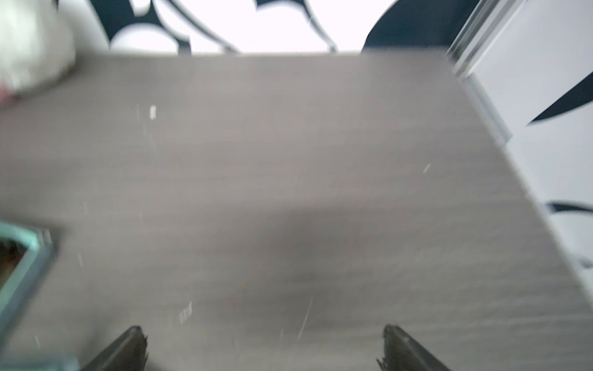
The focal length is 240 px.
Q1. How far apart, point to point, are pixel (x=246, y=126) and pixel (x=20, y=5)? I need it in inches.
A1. 9.2 inches

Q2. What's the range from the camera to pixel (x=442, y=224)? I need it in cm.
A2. 23.8 centimetres

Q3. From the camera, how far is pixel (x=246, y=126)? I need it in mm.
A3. 277 millimetres

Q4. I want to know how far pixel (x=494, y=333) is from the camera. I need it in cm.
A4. 19.4 centimetres

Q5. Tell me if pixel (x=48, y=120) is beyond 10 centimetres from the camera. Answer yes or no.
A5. Yes

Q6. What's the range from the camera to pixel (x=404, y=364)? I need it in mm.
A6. 81 millimetres

